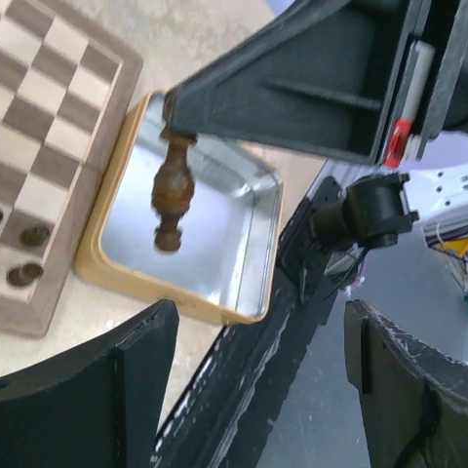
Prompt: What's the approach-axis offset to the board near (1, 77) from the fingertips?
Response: Approximately 23 centimeters.

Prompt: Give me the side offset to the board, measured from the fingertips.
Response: Left by 21 centimeters.

